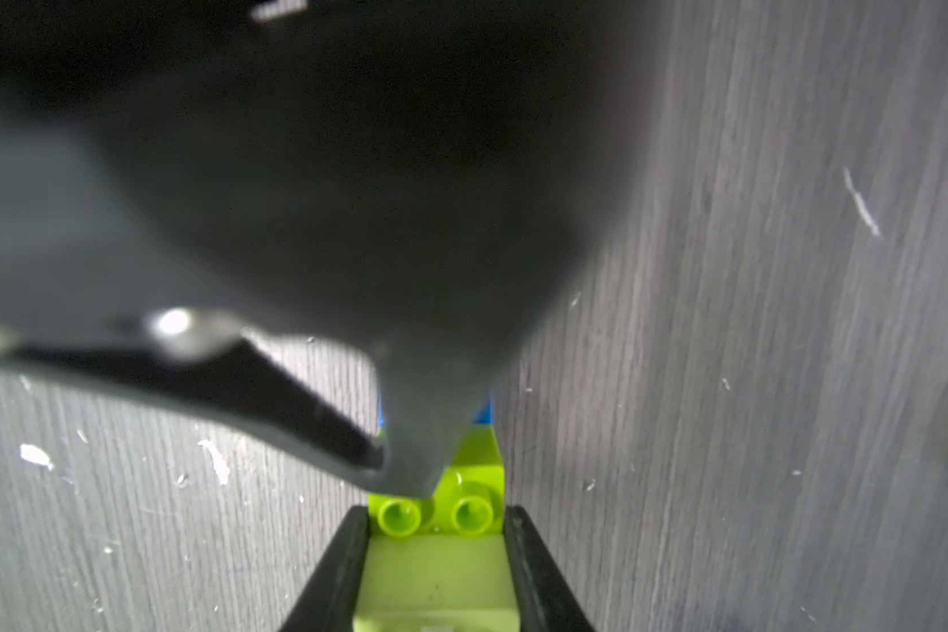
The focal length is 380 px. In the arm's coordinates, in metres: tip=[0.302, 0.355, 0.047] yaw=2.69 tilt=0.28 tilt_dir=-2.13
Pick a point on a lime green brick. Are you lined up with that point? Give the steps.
Lime green brick: at (438, 595)
Spot straight below the gripper: (451, 526)
Gap right in the picture ≈ -0.004 m
Gap up in the picture ≈ 0.001 m
Picture right, in the arm's axes = (cos(yaw), sin(yaw)) = (cos(2.69), sin(2.69)) = (-0.900, 0.436)
Picture up, in the arm's axes = (-sin(yaw), cos(yaw)) = (-0.436, -0.900)
Move = gap right × picture right + gap up × picture up = -0.004 × (-0.900, 0.436) + 0.001 × (-0.436, -0.900) = (0.003, -0.003) m
New position = tip + move = (0.302, 0.355) + (0.003, -0.003) = (0.305, 0.352) m
Distance to move = √(0.003² + (-0.003)²) = 0.004 m
Lined up (within 0.02 m)? 0.004 < 0.02, so yes
